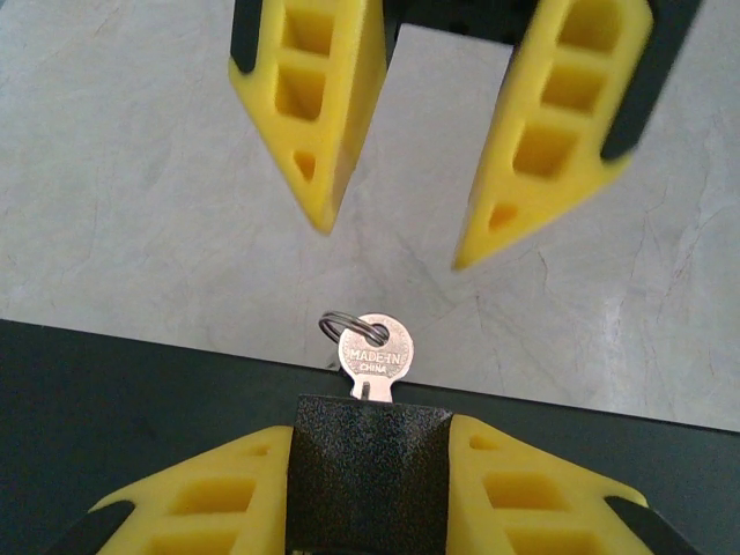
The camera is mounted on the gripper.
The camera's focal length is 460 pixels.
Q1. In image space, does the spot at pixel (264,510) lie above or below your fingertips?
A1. below

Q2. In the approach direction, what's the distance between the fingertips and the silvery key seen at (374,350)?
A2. 1.4 cm

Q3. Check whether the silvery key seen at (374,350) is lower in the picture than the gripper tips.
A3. no

